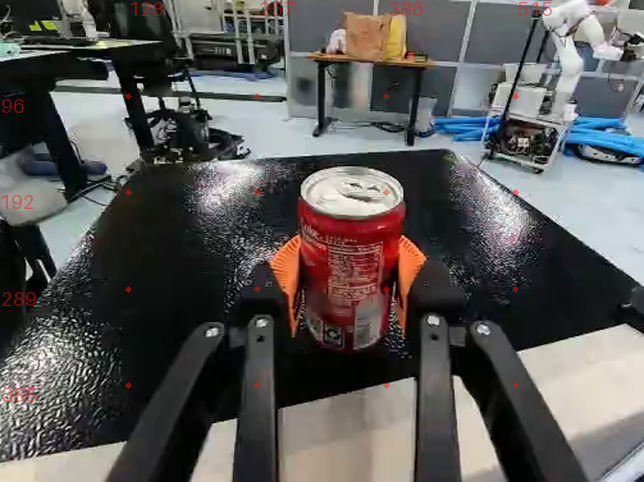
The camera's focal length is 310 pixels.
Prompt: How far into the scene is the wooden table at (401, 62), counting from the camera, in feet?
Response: Close to 7.8 feet.

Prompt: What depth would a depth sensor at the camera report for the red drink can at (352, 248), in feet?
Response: It's 0.5 feet away.

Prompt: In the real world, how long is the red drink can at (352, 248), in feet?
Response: Roughly 0.4 feet at its longest.

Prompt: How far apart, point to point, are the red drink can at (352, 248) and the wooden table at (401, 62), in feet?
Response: It comes to 8.2 feet.

